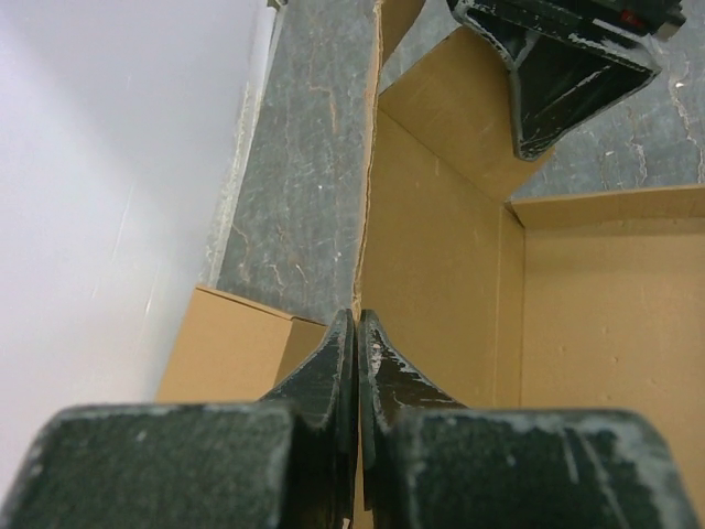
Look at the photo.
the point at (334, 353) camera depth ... 10.4 centimeters
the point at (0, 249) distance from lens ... 42.8 centimeters
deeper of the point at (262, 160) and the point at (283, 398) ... the point at (262, 160)
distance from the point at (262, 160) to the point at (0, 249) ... 34.3 centimeters
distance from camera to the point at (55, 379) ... 46.9 centimeters
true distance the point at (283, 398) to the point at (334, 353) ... 2.7 centimeters
